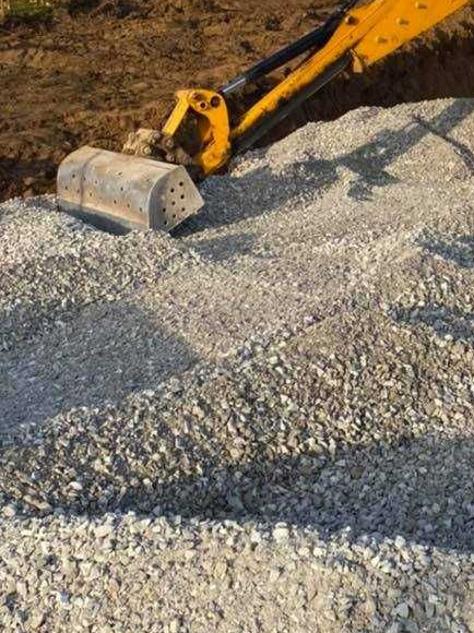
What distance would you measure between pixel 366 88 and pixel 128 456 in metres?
9.68

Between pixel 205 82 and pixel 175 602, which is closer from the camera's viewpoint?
pixel 175 602

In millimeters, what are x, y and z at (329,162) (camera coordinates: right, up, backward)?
(854, 1433, -10063)

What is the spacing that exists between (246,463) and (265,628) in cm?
143

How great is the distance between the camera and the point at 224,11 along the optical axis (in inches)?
714

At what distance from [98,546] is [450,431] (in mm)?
1942

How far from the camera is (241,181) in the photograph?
949 centimetres

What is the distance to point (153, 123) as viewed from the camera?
1093 cm

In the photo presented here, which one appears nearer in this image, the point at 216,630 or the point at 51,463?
the point at 216,630

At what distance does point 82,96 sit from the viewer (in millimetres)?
12439

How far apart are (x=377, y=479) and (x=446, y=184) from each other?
16.1ft

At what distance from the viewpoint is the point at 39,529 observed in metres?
4.42

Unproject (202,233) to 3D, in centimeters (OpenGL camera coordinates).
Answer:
(-26, 65, -849)

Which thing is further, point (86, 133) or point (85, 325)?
point (86, 133)

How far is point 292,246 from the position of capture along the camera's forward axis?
7975mm

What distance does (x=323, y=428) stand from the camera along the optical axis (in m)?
5.41

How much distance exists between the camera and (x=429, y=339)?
5982mm

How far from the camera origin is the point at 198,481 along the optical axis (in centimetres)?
507

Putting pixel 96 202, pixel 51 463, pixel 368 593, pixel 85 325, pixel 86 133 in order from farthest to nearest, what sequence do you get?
pixel 86 133 → pixel 96 202 → pixel 85 325 → pixel 51 463 → pixel 368 593

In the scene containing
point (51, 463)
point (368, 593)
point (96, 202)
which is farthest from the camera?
point (96, 202)

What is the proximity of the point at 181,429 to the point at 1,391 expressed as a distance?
125 cm

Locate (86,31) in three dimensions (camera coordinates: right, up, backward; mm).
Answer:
(-2235, 4277, -16448)

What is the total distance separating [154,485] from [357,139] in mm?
6165
